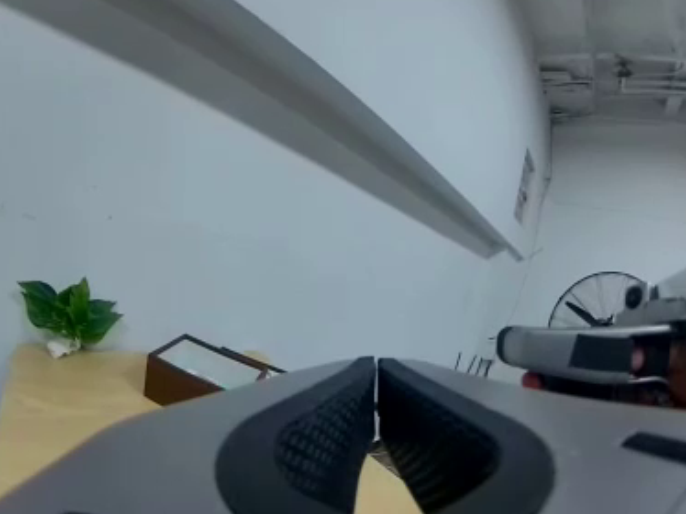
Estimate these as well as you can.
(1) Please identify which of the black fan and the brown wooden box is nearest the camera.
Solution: the brown wooden box
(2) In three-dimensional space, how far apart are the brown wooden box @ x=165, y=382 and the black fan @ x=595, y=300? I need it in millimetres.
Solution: 2148 mm
